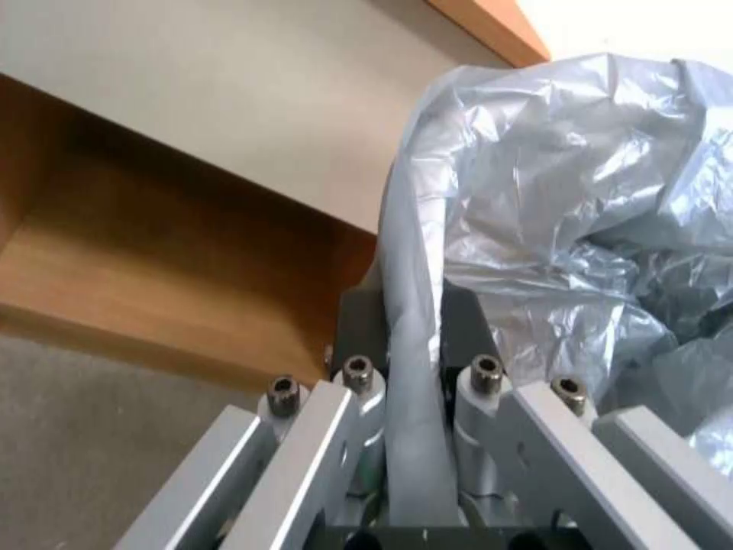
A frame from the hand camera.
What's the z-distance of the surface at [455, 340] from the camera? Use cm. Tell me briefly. Somewhere near 10.3 centimetres.
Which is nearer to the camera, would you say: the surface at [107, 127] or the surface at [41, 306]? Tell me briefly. Going with the surface at [41, 306].
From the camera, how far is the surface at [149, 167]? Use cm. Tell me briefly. The depth is 52.6 centimetres.
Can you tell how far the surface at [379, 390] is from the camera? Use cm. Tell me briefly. Its depth is about 9.5 centimetres.
